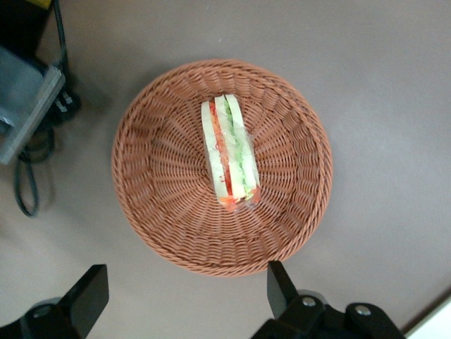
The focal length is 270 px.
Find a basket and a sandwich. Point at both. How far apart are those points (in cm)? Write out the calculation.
Basket: at (156, 204), depth ≈ 42.1 cm
Sandwich: at (229, 155), depth ≈ 30.0 cm
Gap in the image plane ≈ 13.1 cm
Depth gap = 42.1 - 30.0 = 12.1 cm
Total distance = √(gap in the image plane² + depth gap²) = √(13.1² + 12.1²) = 17.8 cm
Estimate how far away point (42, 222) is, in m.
0.474
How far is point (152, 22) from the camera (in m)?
0.376
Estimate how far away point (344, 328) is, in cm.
9.8
